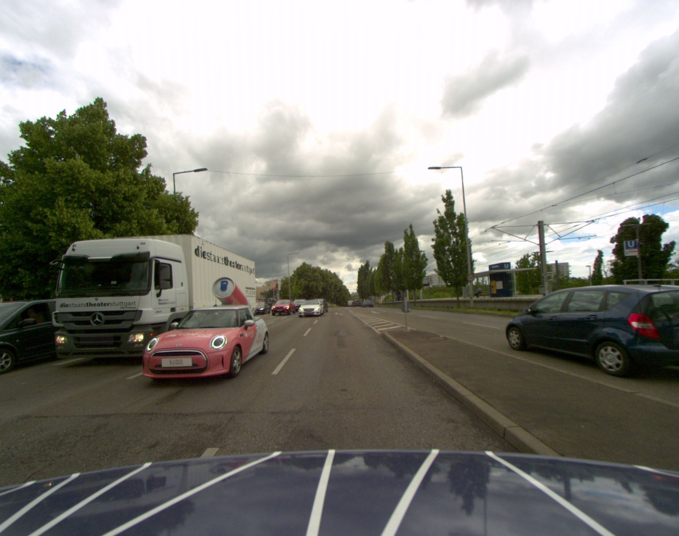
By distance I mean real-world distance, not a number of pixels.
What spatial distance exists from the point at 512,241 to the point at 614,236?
95.1 ft

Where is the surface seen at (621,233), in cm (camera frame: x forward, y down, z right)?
(4312, -451, 3819)

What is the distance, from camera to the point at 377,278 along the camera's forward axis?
194 ft

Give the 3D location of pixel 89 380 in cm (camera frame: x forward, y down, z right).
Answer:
(648, 249, -557)

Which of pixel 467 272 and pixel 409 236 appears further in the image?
pixel 409 236

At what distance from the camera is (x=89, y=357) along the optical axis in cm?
712

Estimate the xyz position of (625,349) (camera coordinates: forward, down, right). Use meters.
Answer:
(4.95, 1.32, 4.61)

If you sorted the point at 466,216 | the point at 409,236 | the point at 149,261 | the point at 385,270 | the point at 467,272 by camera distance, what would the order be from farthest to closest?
the point at 385,270, the point at 409,236, the point at 467,272, the point at 466,216, the point at 149,261

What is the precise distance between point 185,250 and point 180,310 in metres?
2.01

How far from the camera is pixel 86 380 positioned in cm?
650

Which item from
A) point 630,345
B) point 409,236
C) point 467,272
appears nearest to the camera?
point 630,345

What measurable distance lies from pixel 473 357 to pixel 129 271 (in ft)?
33.0

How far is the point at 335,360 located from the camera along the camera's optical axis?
777 cm

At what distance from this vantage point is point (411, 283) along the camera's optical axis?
120ft

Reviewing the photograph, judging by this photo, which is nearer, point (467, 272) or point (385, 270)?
point (467, 272)

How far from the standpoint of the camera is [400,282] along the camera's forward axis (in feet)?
137

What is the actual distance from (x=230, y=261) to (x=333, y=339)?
570cm

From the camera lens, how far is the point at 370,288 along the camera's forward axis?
64634 mm

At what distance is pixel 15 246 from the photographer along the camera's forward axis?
1258 centimetres

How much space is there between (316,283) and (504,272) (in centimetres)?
4804

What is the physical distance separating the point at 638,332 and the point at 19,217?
20591mm

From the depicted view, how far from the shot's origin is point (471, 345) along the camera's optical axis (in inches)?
369

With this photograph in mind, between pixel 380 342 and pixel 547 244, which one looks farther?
pixel 547 244
